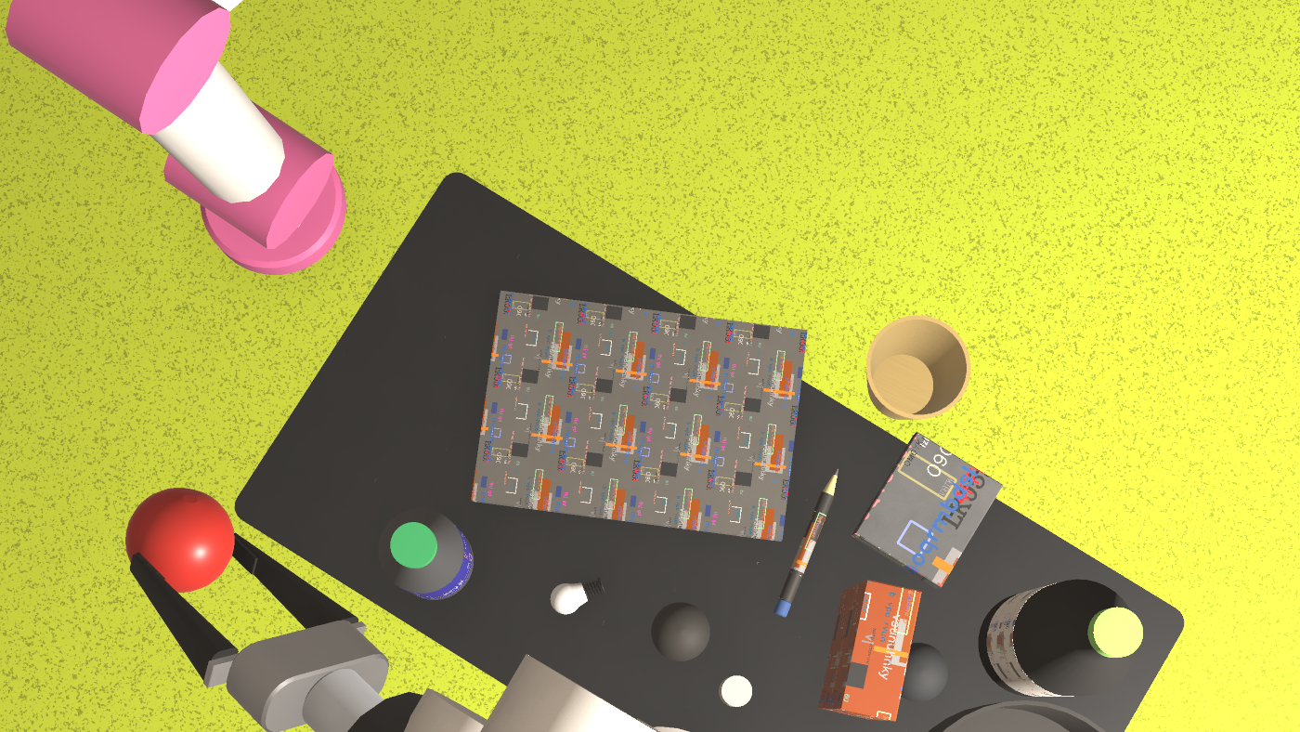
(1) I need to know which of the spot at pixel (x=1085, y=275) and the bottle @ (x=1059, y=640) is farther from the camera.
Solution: The spot at pixel (x=1085, y=275).
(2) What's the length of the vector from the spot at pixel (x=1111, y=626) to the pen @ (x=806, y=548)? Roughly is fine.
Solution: About 1 ft.
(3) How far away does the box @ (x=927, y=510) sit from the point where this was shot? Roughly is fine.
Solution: About 5 ft.
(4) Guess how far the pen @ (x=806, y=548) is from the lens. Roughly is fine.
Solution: About 5 ft.
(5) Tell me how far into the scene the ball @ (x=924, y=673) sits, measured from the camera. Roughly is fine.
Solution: About 5 ft.
